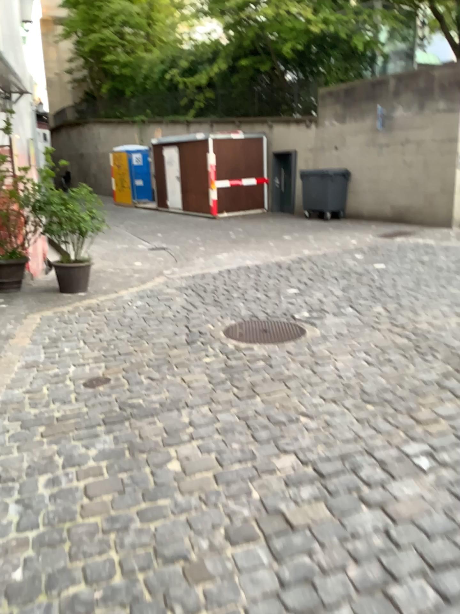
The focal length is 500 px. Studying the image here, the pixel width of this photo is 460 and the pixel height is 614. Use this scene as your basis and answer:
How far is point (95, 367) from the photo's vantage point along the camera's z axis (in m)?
3.76

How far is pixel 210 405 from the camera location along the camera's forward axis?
3059mm

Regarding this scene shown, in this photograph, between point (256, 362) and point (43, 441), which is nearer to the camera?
point (43, 441)

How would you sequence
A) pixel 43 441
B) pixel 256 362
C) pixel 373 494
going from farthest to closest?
pixel 256 362 > pixel 43 441 > pixel 373 494

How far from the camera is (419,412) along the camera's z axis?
2.91 m

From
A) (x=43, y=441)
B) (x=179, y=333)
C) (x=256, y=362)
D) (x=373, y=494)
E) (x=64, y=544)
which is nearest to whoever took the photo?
(x=64, y=544)

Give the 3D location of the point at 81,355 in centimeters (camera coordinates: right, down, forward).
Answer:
(-120, 40, 403)

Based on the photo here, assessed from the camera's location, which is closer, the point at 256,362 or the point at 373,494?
the point at 373,494

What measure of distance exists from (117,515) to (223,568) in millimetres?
533

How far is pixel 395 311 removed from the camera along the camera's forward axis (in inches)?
192

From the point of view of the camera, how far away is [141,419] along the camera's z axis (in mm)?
2902

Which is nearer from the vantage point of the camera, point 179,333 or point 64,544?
point 64,544

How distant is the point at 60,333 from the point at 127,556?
306cm

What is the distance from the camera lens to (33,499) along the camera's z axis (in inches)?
87.3

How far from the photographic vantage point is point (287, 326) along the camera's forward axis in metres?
4.52

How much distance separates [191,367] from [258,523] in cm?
174

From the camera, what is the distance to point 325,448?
2.55 metres

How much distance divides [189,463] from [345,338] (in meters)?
2.16

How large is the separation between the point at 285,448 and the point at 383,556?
79 cm

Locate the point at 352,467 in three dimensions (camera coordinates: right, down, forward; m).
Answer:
(0.58, 0.77, 2.39)

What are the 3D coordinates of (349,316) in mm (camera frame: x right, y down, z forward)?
(1134, 109, 4801)

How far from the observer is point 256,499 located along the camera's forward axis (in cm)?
219

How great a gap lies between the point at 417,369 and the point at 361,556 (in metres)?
1.91
